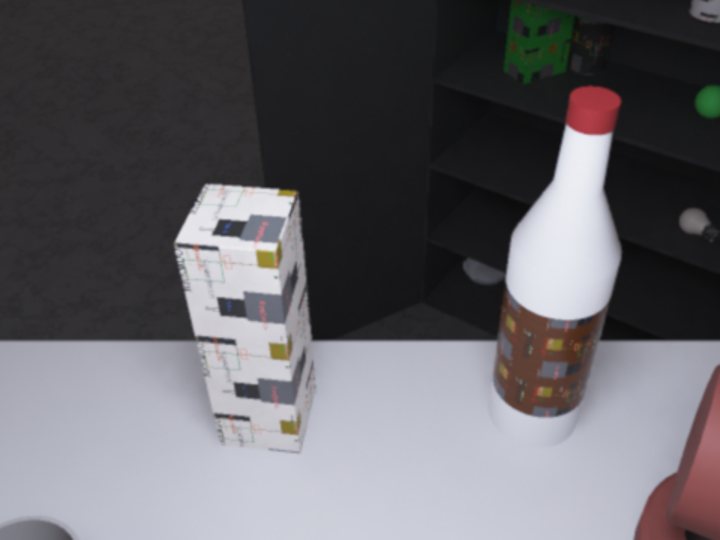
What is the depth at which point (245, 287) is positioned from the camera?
52.2cm

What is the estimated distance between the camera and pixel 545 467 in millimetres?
625

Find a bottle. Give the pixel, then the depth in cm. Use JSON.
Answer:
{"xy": [558, 285], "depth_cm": 52.1}

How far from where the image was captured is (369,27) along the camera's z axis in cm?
135.3

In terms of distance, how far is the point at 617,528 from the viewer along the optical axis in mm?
583

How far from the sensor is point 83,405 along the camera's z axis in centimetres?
68.4

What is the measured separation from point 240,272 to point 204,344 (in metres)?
0.082

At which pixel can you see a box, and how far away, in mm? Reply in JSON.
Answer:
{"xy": [251, 314], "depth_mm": 539}

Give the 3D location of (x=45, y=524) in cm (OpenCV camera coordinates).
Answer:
(-19.7, 16.0, 49.5)

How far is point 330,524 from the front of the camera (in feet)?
1.944

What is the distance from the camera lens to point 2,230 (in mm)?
2130

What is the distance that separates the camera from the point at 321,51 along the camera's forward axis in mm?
1333

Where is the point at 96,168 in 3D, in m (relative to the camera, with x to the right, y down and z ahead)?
(-0.783, -0.301, 2.344)

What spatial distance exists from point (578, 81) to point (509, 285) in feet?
3.364

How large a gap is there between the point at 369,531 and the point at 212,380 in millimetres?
165
